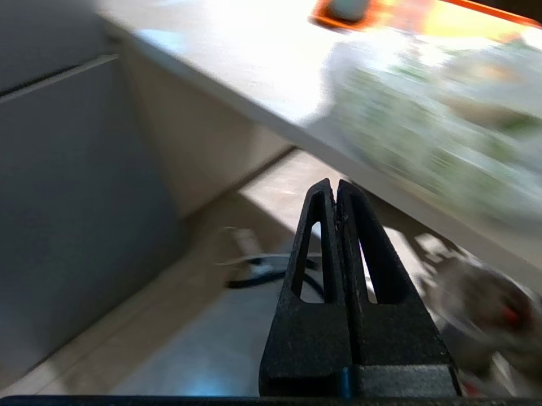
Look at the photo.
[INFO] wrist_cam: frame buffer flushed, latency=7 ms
Question: how far apart the blurred bag at 449,129 and point 512,182
Measure in centimetres.
Answer: About 8.3cm

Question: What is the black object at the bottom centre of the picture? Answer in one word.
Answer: Gripper

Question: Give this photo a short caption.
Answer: Black gripper beside a pale countertop

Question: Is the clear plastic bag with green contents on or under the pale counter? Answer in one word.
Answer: On

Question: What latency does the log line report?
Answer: The log line reports a latency of 7 ms.

